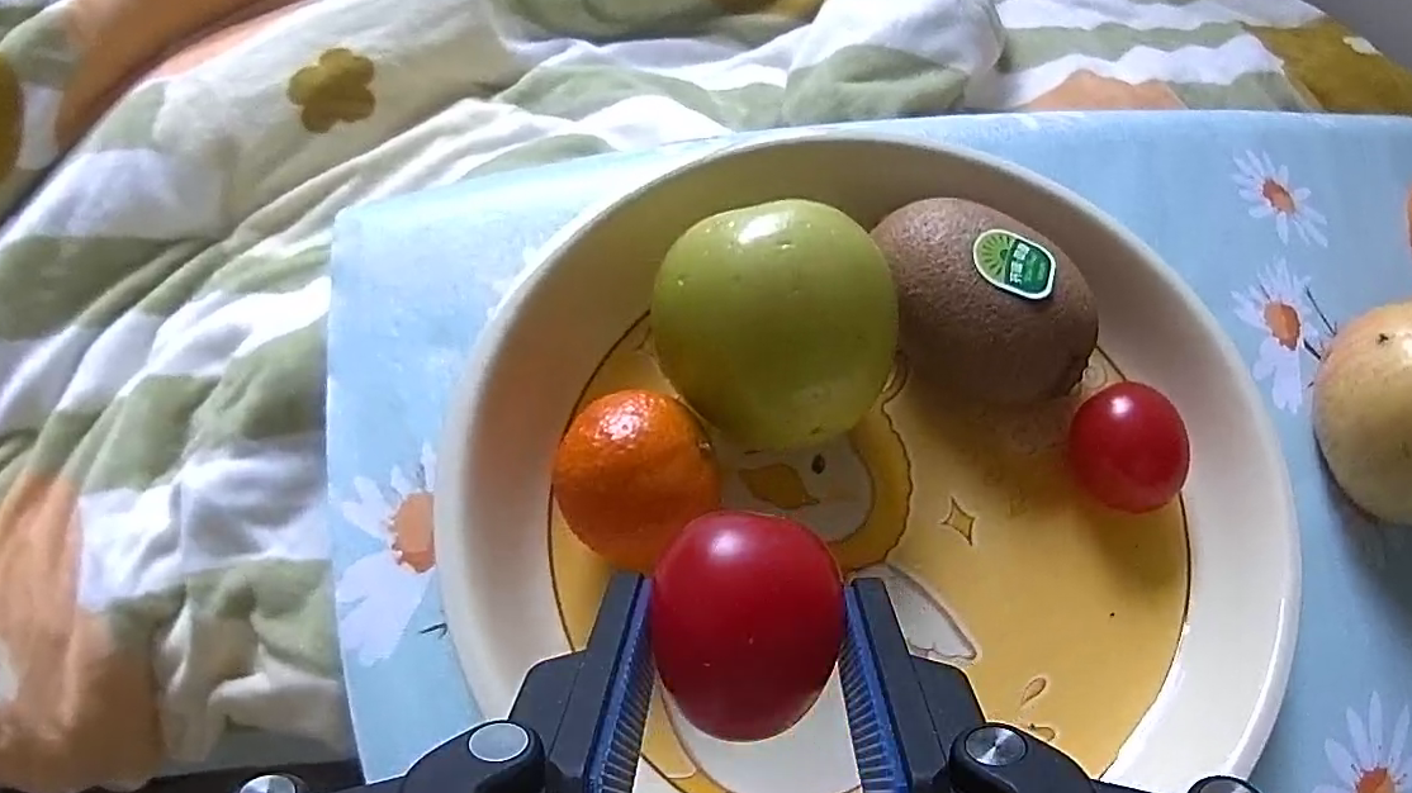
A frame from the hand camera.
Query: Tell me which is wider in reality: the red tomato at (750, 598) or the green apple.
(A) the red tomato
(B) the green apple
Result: (B) the green apple
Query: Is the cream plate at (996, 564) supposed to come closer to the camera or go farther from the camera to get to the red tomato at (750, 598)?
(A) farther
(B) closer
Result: (B) closer
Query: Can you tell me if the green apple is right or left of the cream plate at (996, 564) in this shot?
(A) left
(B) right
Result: (A) left
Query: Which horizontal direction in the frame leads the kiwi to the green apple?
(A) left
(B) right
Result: (A) left
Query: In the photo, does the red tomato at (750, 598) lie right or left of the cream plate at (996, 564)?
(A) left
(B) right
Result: (A) left
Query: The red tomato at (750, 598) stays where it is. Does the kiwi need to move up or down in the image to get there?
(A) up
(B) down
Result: (B) down
